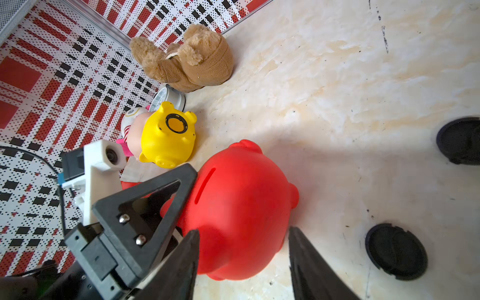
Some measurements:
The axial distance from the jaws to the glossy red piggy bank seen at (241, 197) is 1.3 inches.
